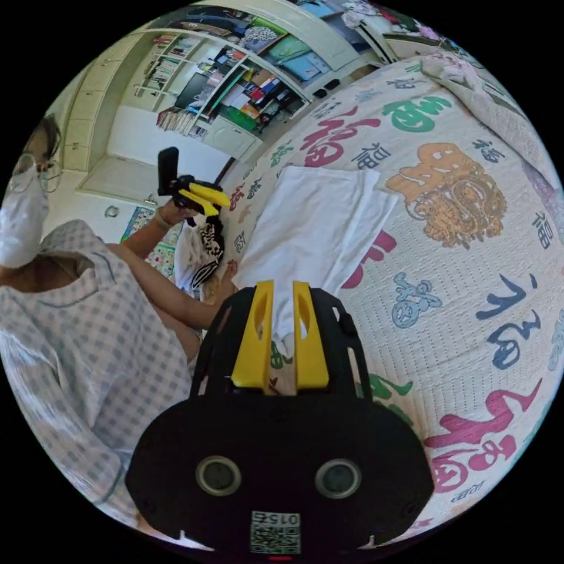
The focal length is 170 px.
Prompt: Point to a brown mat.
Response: I can't spot any brown mat.

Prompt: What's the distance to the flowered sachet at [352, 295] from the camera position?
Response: I can't see the flowered sachet here.

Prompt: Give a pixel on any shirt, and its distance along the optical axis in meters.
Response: [317, 223], 0.303 m

